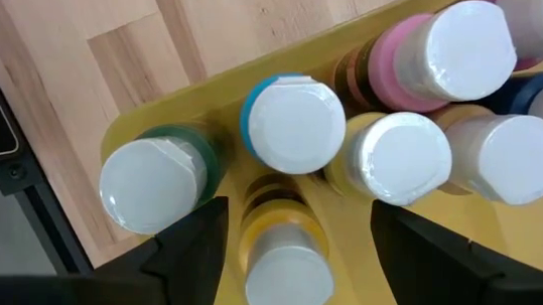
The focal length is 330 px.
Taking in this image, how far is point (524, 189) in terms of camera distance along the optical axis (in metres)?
0.094

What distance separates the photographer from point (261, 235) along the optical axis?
11.0 cm

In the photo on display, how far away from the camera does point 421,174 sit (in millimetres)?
88

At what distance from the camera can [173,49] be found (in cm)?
18.1

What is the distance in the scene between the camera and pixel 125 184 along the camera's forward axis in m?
0.090

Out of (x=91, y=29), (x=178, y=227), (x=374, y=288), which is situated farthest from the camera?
(x=374, y=288)

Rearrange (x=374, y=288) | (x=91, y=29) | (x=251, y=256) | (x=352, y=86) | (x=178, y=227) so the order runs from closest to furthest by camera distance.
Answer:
1. (x=178, y=227)
2. (x=251, y=256)
3. (x=352, y=86)
4. (x=91, y=29)
5. (x=374, y=288)

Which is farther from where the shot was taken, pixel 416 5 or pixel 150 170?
pixel 416 5

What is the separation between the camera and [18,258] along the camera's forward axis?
0.193m

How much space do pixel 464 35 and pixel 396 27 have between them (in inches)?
1.11

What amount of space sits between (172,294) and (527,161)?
101mm

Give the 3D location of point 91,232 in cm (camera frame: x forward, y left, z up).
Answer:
(19.3, 10.7, -4.7)

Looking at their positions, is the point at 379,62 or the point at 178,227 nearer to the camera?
the point at 178,227

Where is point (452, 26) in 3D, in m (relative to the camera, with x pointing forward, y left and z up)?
(0.088, -0.049, 0.034)

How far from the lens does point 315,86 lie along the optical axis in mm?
88

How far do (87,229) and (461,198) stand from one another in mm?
229

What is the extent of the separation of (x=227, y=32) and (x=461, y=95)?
0.425ft

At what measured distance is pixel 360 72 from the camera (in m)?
0.131

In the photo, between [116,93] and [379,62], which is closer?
[379,62]

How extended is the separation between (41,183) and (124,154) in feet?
0.445

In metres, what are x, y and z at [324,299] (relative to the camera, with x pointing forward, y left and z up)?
(0.096, -0.016, -0.044)

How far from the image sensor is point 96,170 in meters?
0.188

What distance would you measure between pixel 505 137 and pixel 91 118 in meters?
0.192
